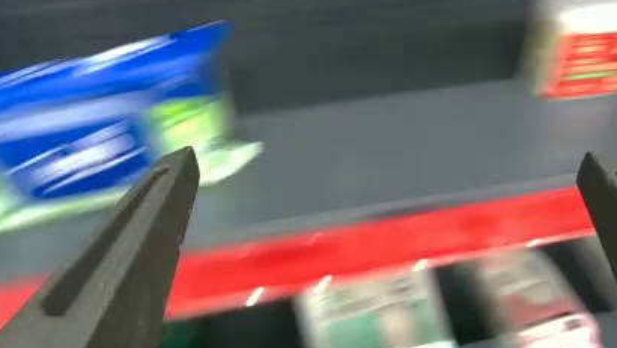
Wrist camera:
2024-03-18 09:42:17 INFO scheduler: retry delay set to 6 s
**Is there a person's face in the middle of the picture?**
No, there isn't.

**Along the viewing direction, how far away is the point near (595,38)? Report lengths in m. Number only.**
0.380

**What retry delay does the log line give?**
6 s

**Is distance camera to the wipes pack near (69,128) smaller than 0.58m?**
yes

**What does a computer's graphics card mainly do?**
It produces the images that are shown on the screen.

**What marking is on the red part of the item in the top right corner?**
Blurry pale lines, like printing

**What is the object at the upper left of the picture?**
It is a shiny, blurry blue and green packet.

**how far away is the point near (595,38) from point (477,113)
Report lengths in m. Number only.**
0.109

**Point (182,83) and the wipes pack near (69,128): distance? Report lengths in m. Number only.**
0.075

